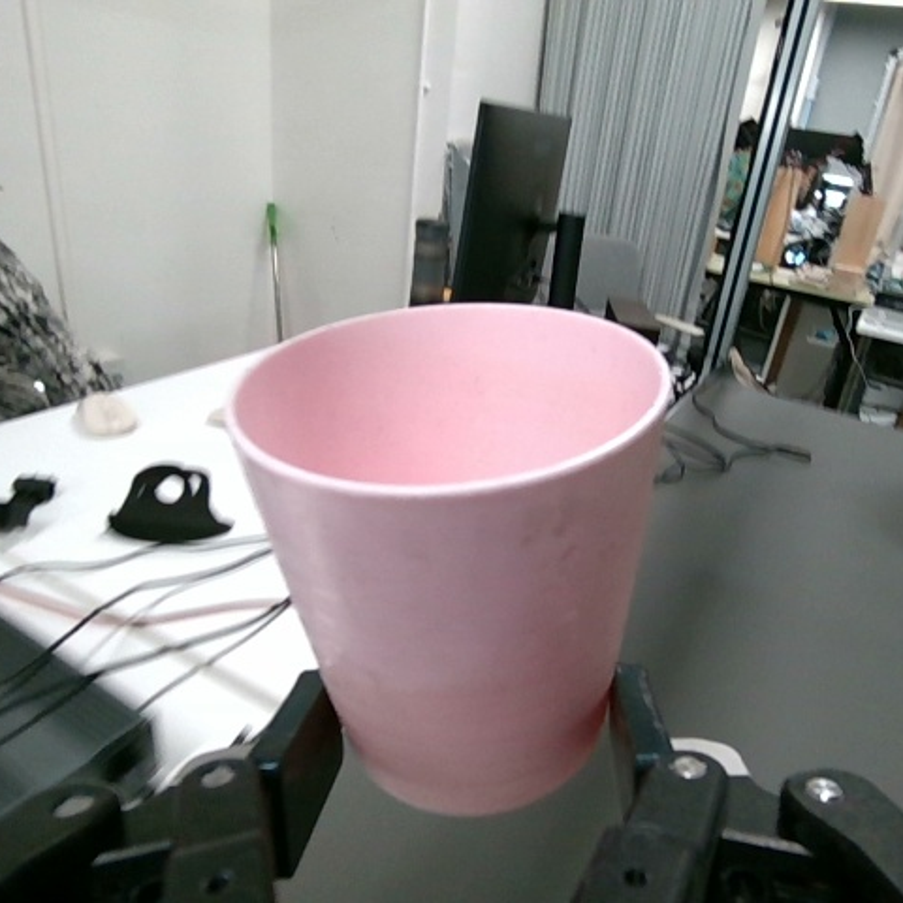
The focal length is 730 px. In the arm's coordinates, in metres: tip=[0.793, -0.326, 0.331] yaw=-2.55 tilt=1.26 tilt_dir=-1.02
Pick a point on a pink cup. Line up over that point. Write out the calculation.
Pink cup: pixel (450, 459)
Going straight down, the gripper lands: below the image
Error right in the image ≈ -0.012 m
Error up in the image ≈ 0.019 m
Image right, in the arm's axes = (cos(yaw), sin(yaw)) = (cos(-2.55), sin(-2.55)) = (-0.830, -0.558)
Image up, in the arm's axes = (-sin(yaw), cos(yaw)) = (0.558, -0.830)
Move = error right * image right + error up * image up = -0.012 * (-0.830, -0.558) + 0.019 * (0.558, -0.830) = (0.021, -0.009) m
New position = tip + move = (0.793, -0.326) + (0.021, -0.009) = (0.814, -0.335) m
Distance to move = sqrt(0.021^2 + (-0.009)^2) = 0.023 m
Lined up already (within 0.02 m)? 0.023 >= 0.02, so no
